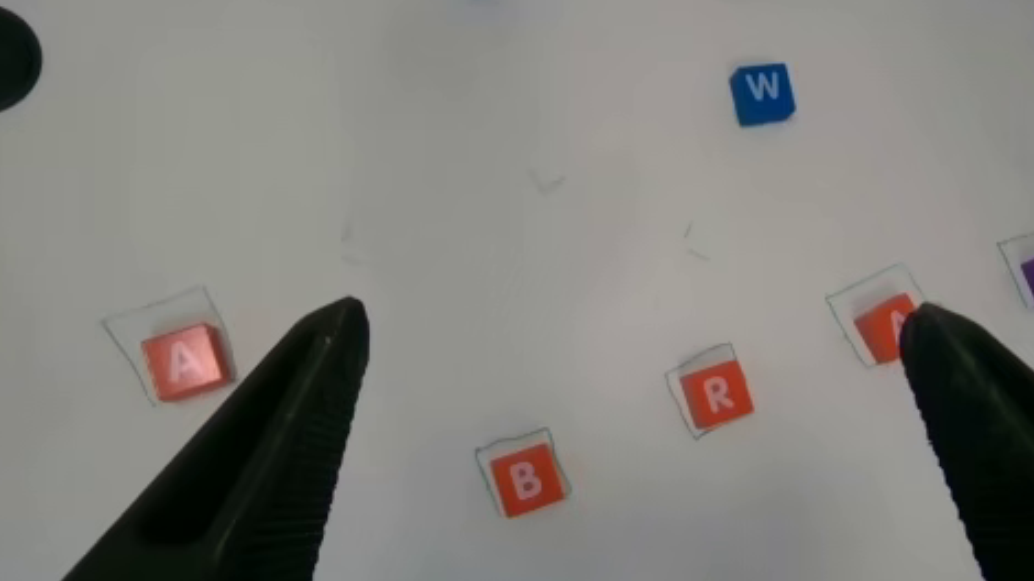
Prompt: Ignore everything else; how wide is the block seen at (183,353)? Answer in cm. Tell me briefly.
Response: 3.3 centimetres wide.

